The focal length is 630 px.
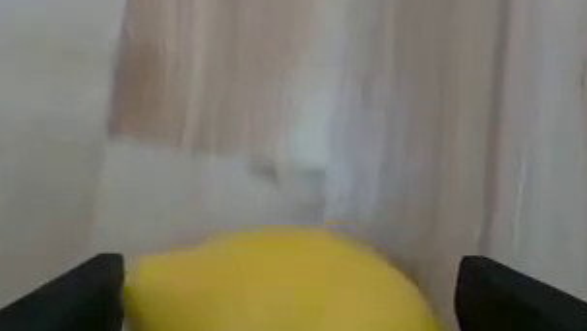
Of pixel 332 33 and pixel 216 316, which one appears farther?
pixel 332 33

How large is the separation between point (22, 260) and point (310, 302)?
0.056 meters

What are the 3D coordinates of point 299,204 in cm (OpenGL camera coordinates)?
(0.1, -0.8, -12.4)

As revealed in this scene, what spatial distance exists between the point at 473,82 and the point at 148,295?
0.080 meters

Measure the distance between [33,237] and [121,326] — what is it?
0.082ft

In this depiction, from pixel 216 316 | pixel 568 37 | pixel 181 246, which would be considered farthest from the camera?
pixel 568 37

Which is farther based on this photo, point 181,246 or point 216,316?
point 181,246

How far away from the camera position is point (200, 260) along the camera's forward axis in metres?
0.100

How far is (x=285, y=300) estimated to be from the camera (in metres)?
0.093

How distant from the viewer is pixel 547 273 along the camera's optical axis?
0.437 ft

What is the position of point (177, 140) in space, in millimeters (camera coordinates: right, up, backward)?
(-23, 5, -120)

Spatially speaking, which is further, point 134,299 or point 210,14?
point 210,14

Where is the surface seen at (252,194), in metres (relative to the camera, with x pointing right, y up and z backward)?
(-0.008, -0.006, -0.122)

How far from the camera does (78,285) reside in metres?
0.085

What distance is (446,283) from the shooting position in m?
0.128

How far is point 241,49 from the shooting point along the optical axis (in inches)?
4.89

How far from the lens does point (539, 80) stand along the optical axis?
137 mm

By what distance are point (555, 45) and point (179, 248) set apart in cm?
9.0

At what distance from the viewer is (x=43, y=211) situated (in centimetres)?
11.3

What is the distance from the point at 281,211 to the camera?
12.3cm

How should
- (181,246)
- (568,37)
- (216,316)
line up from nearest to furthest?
(216,316) → (181,246) → (568,37)

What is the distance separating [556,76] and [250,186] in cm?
7.0

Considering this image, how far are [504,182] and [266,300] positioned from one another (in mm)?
64
